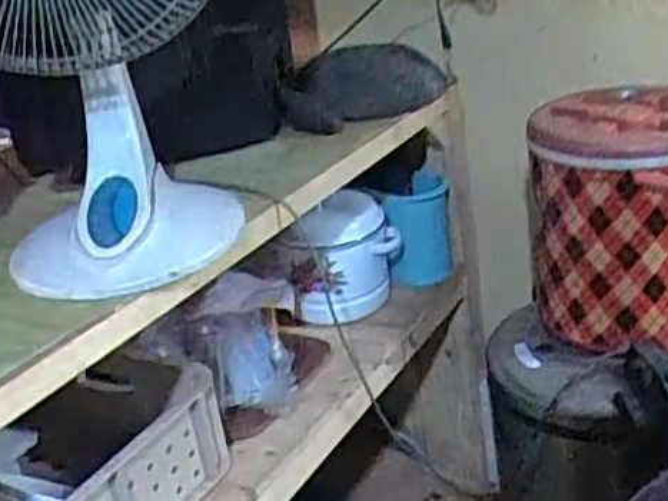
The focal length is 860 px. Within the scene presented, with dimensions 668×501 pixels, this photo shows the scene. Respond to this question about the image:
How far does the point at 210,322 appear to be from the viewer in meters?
1.175

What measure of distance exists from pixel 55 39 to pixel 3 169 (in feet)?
1.212

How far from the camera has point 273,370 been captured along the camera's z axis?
3.940 feet

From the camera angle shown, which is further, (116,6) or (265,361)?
(265,361)

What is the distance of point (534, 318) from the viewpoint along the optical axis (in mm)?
1327

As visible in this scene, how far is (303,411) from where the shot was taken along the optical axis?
1.159 m

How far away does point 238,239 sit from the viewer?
0.945m

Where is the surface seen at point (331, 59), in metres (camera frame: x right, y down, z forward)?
(-0.004, -0.303, 1.366)

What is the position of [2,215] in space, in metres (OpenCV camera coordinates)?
(-0.426, -0.045, 1.120)

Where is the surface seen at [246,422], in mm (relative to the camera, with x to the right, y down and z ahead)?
(-113, 224, 1118)

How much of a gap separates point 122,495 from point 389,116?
0.669m

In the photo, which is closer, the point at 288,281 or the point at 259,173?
the point at 259,173

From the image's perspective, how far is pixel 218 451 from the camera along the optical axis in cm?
105.1

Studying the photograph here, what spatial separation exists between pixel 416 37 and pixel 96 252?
0.768 metres

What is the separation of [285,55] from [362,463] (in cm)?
78.1

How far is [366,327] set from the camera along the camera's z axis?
1.364m

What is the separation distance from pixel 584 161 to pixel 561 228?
107 mm

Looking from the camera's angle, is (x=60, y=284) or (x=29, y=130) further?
(x=29, y=130)

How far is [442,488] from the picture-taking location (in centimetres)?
165.1

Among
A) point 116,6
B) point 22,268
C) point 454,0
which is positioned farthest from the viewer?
point 454,0

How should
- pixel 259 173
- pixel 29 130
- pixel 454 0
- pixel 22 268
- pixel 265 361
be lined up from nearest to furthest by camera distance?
1. pixel 22 268
2. pixel 29 130
3. pixel 259 173
4. pixel 265 361
5. pixel 454 0

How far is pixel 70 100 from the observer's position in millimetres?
886

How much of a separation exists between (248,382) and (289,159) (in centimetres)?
30.5
